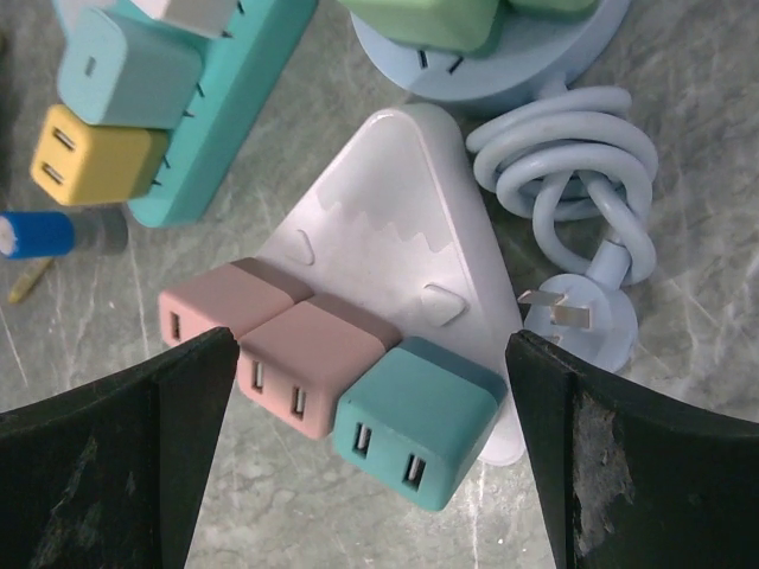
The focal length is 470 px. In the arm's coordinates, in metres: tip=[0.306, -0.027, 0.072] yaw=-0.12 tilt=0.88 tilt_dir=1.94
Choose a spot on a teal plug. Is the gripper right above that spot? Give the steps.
Teal plug: at (415, 421)
Spot straight below the gripper: (406, 322)
Gap right in the picture ≈ 0.018 m
Gap up in the picture ≈ -0.022 m
Picture right, in the arm's axes = (cos(yaw), sin(yaw)) = (cos(-0.12), sin(-0.12)) = (0.993, -0.120)
Picture up, in the arm's axes = (-sin(yaw), cos(yaw)) = (0.120, 0.993)
Move = gap right × picture right + gap up × picture up = 0.018 × (0.993, -0.120) + (-0.022) × (0.120, 0.993) = (0.015, -0.024) m
Target = tip + move = (0.306, -0.027) + (0.015, -0.024) = (0.321, -0.051) m
Length of the move = √(0.015² + (-0.024)²) = 0.028 m
Lined up (within 0.02 m)? 0.028 ≥ 0.02, so no
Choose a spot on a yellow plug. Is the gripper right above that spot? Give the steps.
Yellow plug: at (85, 165)
Spot straight below the gripper: (406, 322)
Gap right in the picture ≈ -0.137 m
Gap up in the picture ≈ 0.059 m
Picture right, in the arm's axes = (cos(yaw), sin(yaw)) = (cos(-0.12), sin(-0.12)) = (0.993, -0.120)
Picture up, in the arm's axes = (-sin(yaw), cos(yaw)) = (0.120, 0.993)
Move = gap right × picture right + gap up × picture up = -0.137 × (0.993, -0.120) + 0.059 × (0.120, 0.993) = (-0.129, 0.075) m
Target = tip + move = (0.306, -0.027) + (-0.129, 0.075) = (0.177, 0.048) m
Length of the move = √((-0.129)² + 0.075²) = 0.149 m
Lined up (within 0.02 m)? 0.149 ≥ 0.02, so no
